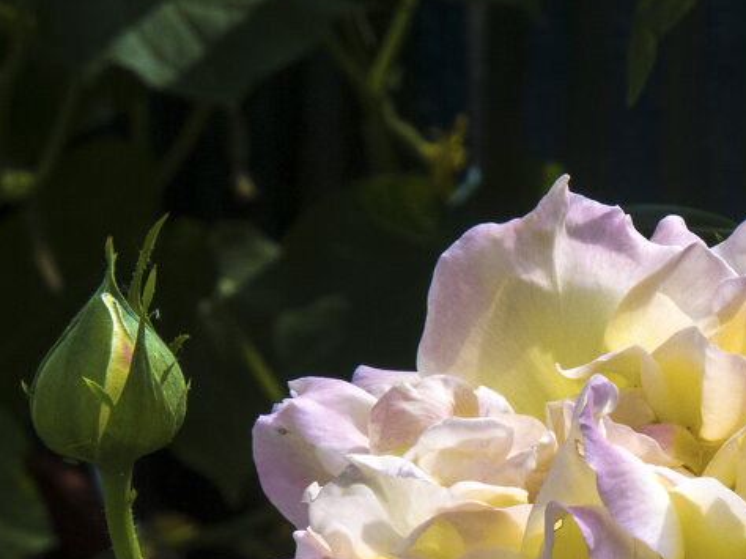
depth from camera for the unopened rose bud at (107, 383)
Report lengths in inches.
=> The camera is 12.7 in from the unopened rose bud at (107, 383).
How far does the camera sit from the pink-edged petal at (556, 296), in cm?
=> The depth is 34.9 cm.
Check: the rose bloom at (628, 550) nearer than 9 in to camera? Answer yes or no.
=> no
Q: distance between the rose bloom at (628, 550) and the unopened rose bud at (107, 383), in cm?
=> About 7.4 cm, straight-line.
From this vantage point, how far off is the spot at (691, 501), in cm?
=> Somewhere near 31.8 cm.
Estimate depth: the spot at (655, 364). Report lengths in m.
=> Close to 0.337 m.
